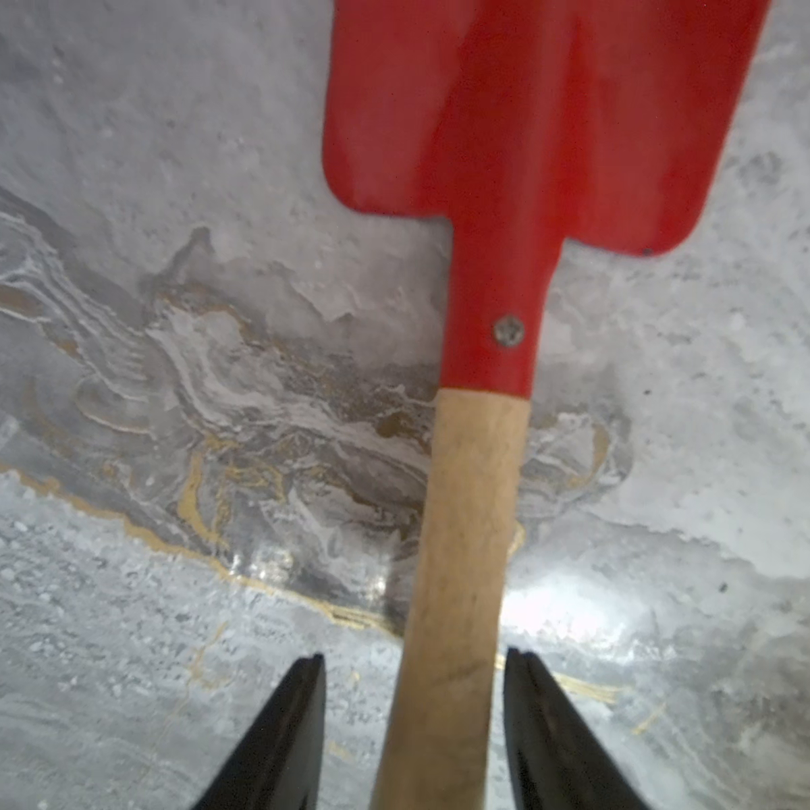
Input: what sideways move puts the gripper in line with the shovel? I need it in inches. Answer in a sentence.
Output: The lateral shift required before the jaws line up with the shovel is 0.8 in to the right.
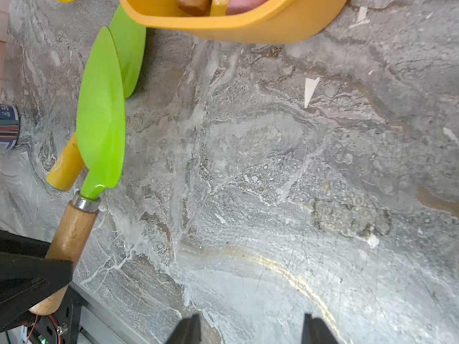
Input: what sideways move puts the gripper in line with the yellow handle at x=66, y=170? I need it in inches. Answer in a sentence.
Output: The lateral shift required before the jaws line up with the yellow handle at x=66, y=170 is 7.6 in to the left.
